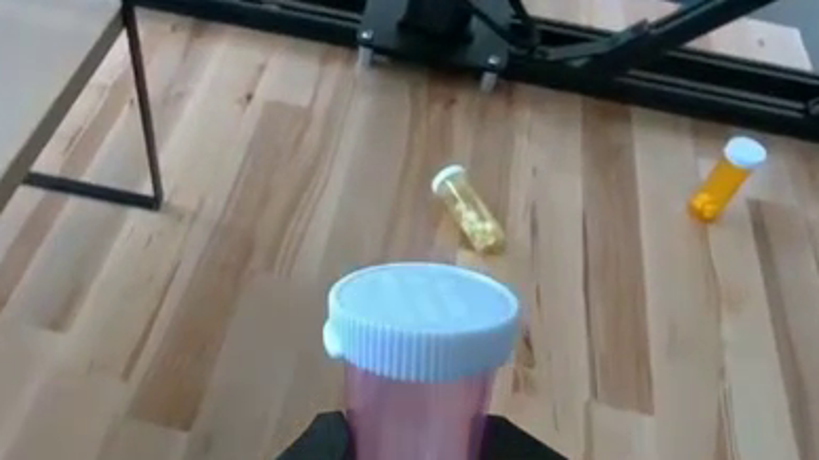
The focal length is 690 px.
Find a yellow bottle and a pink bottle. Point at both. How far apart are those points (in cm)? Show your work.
Yellow bottle: pixel (744, 152), depth ≈ 46.4 cm
Pink bottle: pixel (421, 328), depth ≈ 9.0 cm
Offset in the image plane ≈ 28.1 cm
Depth offset = 46.4 - 9.0 = 37.4 cm
Straight-line distance = sqrt(offset in the image plane^2 + depth offset^2) = sqrt(28.1^2 + 37.4^2) = 46.8 cm
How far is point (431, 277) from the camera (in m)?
0.106
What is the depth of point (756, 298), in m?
0.474
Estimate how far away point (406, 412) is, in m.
0.093
